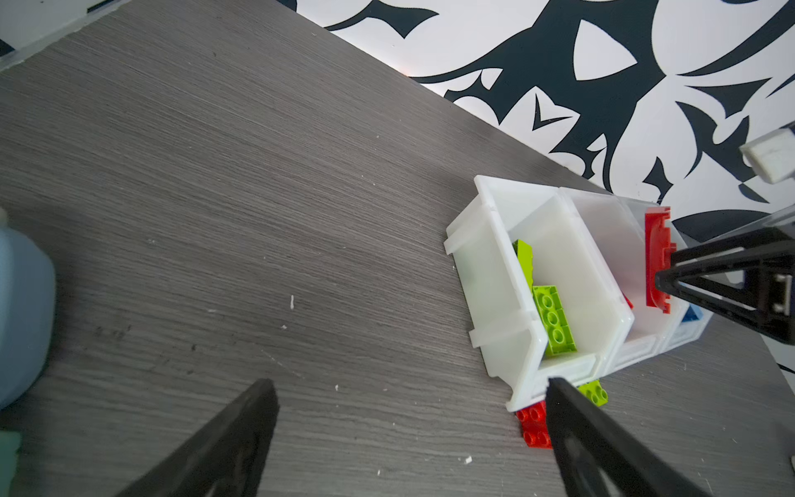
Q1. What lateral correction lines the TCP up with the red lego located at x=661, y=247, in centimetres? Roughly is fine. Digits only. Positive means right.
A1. 25

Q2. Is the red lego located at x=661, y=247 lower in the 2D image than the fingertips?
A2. no

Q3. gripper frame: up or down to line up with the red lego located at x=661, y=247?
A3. down

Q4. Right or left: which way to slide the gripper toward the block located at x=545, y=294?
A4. right

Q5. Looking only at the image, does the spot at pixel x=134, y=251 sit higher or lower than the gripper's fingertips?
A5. higher

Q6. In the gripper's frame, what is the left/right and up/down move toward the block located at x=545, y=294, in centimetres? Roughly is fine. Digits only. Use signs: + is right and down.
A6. (15, 10)

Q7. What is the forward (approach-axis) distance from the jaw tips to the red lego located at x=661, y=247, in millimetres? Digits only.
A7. 170

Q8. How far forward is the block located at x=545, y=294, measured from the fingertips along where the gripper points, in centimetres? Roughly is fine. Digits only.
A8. 18

